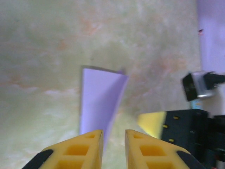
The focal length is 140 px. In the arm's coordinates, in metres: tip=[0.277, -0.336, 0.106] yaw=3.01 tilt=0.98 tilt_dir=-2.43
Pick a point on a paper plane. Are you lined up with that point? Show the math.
Paper plane: at (100, 102)
Where the gripper would land if lowered vertically: (60, 118)
Error right in the picture ≈ 0.056 m
Error up in the picture ≈ 0.020 m
Picture right, in the arm's axes = (cos(yaw), sin(yaw)) = (cos(3.01), sin(3.01)) = (-0.991, 0.131)
Picture up, in the arm's axes = (-sin(yaw), cos(yaw)) = (-0.131, -0.991)
Move = error right · picture right + error up · picture up = 0.056 · (-0.991, 0.131) + 0.020 · (-0.131, -0.991) = (-0.058, -0.012) m
Target = tip + move = (0.277, -0.336) + (-0.058, -0.012) = (0.219, -0.348) m
Distance to move = √((-0.058)² + (-0.012)²) = 0.059 m
Lined up (within 0.02 m)? 0.059 ≥ 0.02, so no
